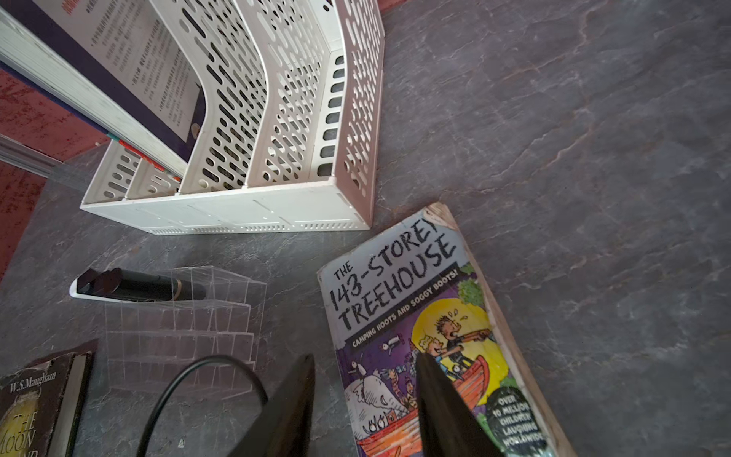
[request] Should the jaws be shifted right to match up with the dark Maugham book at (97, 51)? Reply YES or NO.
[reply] NO
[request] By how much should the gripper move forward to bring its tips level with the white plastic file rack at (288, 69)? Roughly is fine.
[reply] Roughly 24 cm
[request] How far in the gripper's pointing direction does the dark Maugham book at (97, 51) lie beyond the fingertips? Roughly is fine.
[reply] Roughly 15 cm
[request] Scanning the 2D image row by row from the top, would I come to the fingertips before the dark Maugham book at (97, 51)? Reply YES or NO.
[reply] NO
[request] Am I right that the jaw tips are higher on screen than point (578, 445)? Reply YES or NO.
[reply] YES
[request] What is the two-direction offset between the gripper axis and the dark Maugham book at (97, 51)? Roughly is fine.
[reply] Left: 19 cm; up: 11 cm
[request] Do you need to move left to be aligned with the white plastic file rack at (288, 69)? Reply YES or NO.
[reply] YES
